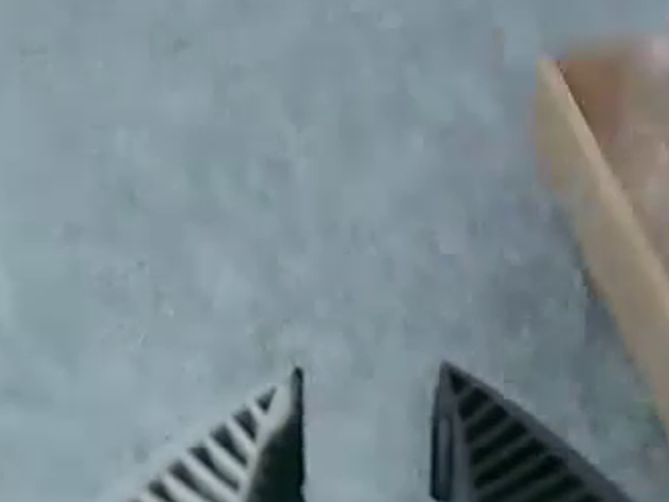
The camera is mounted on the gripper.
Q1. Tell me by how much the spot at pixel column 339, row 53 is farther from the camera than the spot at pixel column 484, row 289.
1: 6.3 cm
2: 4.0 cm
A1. 1

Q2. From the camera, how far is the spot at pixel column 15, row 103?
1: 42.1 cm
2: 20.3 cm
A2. 1

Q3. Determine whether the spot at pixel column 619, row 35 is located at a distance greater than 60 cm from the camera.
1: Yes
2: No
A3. 2

